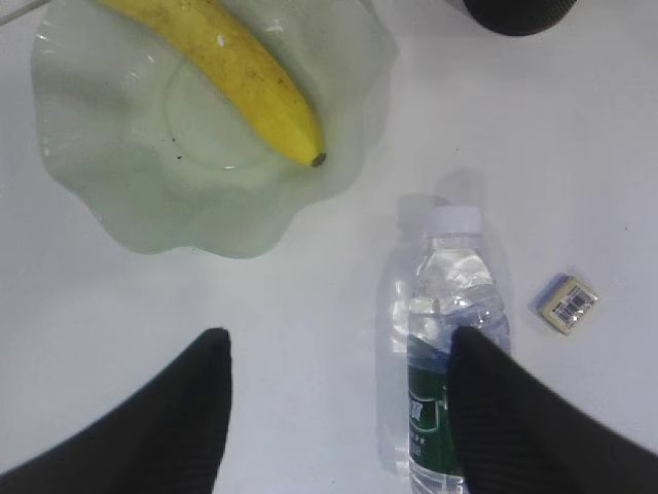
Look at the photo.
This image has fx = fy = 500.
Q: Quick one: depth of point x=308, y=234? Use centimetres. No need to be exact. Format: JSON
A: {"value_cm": 35}
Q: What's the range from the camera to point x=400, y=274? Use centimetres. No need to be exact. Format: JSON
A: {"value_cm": 34}
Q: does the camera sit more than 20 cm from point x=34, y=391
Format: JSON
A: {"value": true}
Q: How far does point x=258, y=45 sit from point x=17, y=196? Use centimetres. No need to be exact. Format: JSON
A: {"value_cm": 21}
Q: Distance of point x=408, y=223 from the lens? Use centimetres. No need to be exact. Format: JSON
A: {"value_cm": 34}
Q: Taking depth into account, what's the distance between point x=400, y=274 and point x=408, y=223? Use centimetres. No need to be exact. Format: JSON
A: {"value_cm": 3}
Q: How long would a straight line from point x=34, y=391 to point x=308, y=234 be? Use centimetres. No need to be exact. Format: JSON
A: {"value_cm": 23}
